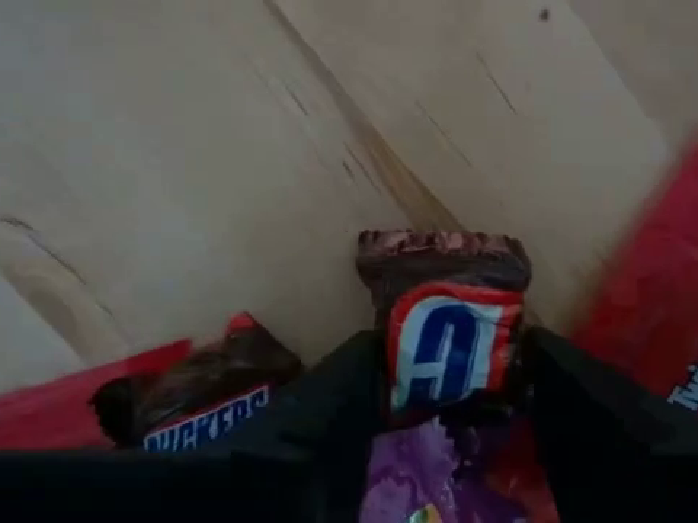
**Question:** Where is the brown Snickers relative to the small brown packet in the image, left or right?
**Answer:** left

**Question:** Does the small brown packet have a width below 0.6 inches?
**Answer:** nope

